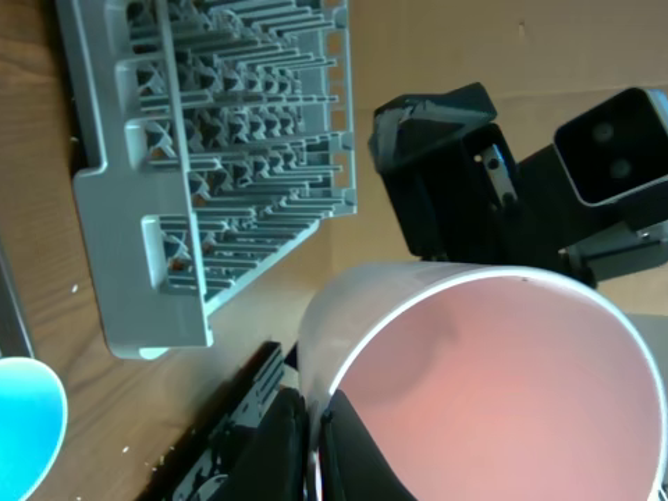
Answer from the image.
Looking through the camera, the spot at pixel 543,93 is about 795 mm away.
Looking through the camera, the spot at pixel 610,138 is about 205 mm away.
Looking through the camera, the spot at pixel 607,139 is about 206 mm away.
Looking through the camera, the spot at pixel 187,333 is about 356 mm away.
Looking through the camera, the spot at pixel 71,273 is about 343 mm away.
